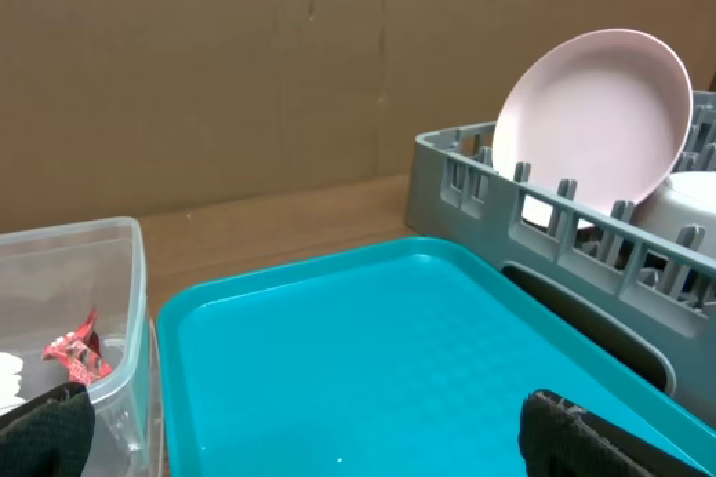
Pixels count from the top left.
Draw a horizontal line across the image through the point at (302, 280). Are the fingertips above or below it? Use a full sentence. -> The fingertips appear below the point at (302, 280) in the image.
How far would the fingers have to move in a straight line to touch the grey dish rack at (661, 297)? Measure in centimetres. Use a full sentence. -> Measured from the fingertips, the grey dish rack is 29.8 cm away.
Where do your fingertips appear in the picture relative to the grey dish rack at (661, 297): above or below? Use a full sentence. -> In the picture, the fingertips are below the grey dish rack at (661, 297).
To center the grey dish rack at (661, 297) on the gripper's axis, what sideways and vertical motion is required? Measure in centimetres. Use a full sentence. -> In gripper coordinates, pointing the fingers straight at the grey dish rack at (661, 297) calls for a shift of 22.8 cm to the right and 8.1 cm down.
